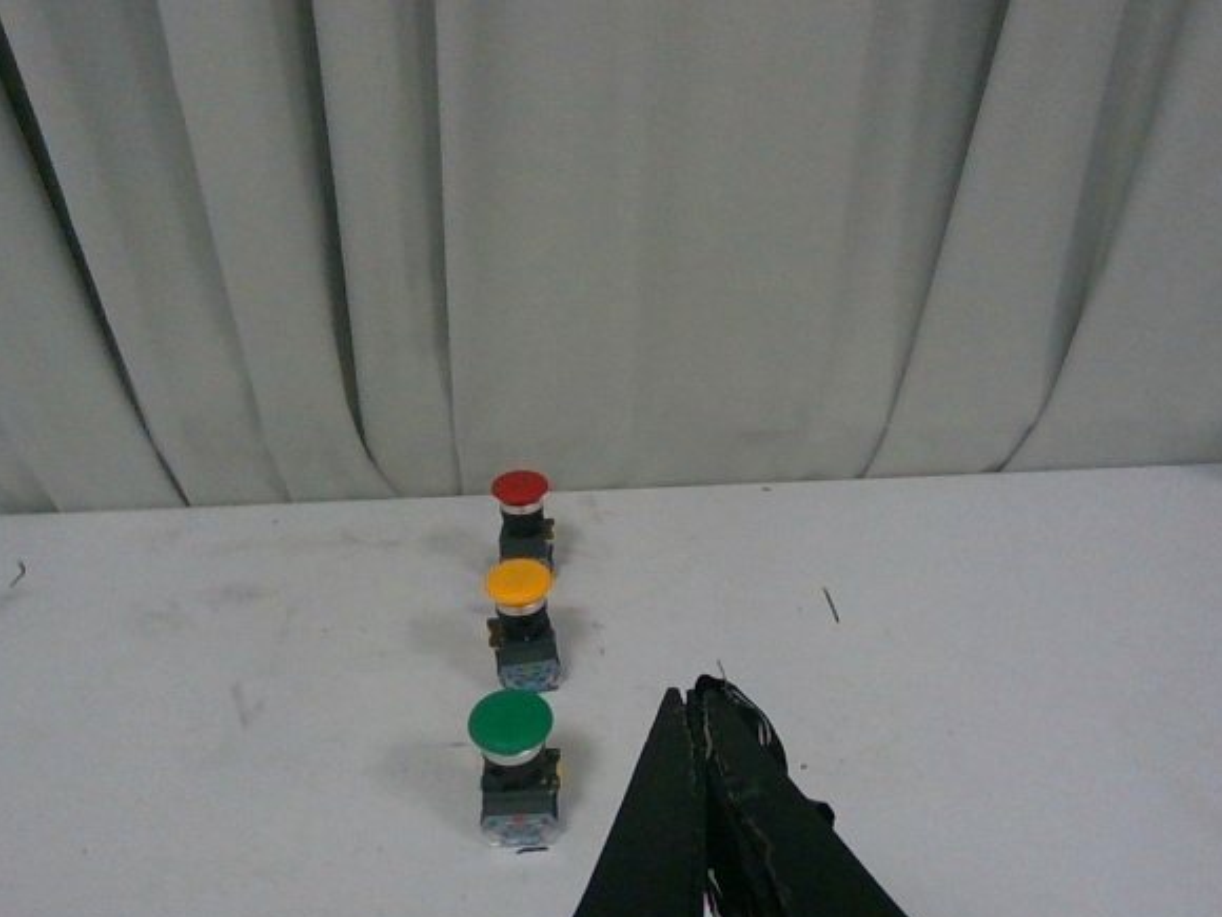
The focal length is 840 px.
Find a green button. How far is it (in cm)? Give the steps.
Location: (513, 722)
Edge pixels: (468, 722), (550, 722)
Apparent size = 550 − 468 = 82 px
Physical size ≈ 3.7 cm
Depth = focal length × physical size / apparent size = 840 × 3.7 / 82 = 37.9 cm
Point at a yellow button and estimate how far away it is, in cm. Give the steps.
Location: (521, 580)
Edge pixels: (487, 582), (550, 582)
Apparent size = 550 − 487 = 63 px
Physical size ≈ 3.5 cm
Depth = focal length × physical size / apparent size = 840 × 3.5 / 63 = 46.7 cm
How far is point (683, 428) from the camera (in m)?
0.657
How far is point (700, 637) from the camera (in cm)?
54.0
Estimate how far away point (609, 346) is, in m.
0.604
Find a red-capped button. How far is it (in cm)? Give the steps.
Location: (517, 490)
Edge pixels: (491, 489), (546, 489)
Apparent size = 546 − 491 = 55 px
Physical size ≈ 3.7 cm
Depth = focal length × physical size / apparent size = 840 × 3.7 / 55 = 56.5 cm
